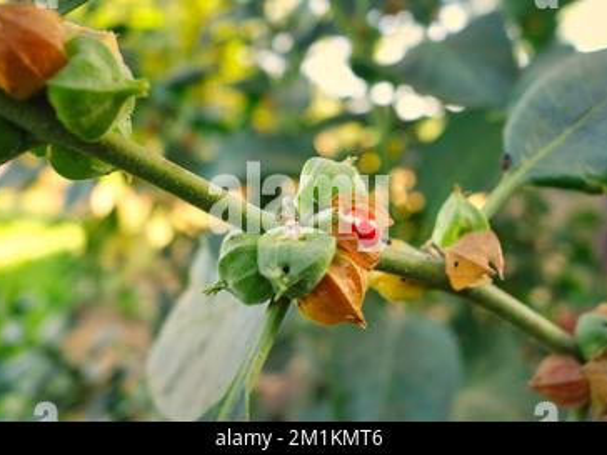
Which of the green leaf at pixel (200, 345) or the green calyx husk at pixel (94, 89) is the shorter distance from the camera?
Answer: The green calyx husk
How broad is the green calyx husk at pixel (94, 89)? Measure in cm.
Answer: 1.5cm
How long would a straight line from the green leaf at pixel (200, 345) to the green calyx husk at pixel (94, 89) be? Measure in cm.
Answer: 9.0cm
